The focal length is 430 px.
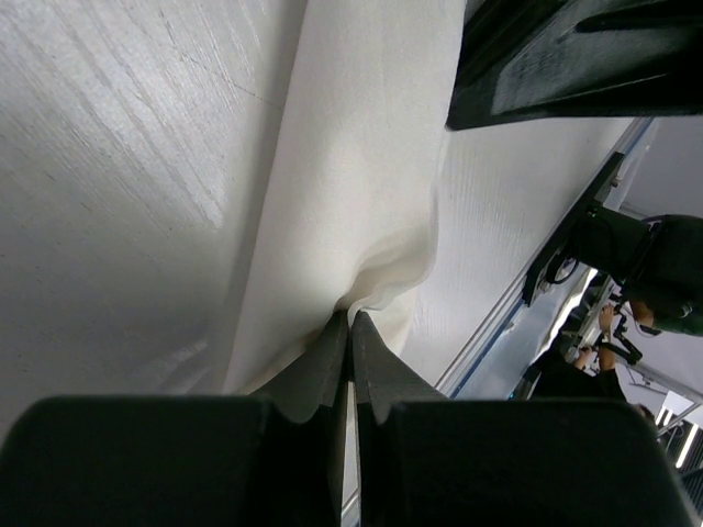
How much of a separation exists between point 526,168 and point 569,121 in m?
0.06

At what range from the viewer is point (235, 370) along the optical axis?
0.14 meters

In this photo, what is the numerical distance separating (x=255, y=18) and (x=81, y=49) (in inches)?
1.38

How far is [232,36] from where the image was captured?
89mm

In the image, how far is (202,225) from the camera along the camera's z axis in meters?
0.11

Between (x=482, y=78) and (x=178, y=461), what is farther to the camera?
(x=482, y=78)

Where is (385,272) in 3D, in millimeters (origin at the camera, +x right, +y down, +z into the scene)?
(17, -1, 155)

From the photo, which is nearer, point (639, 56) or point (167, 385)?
point (639, 56)

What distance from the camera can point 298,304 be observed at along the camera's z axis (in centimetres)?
12.7

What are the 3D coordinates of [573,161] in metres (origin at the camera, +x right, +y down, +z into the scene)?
(0.197, -0.094, 0.349)

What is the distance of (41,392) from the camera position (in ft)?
0.32

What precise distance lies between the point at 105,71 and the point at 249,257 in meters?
0.06

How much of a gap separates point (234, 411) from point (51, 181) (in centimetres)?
6.5

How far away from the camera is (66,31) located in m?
0.07

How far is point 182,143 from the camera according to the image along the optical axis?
9.3 centimetres

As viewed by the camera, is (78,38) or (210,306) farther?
(210,306)

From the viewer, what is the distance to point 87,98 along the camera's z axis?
75 mm

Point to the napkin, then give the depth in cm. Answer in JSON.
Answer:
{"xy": [352, 165], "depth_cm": 11.8}
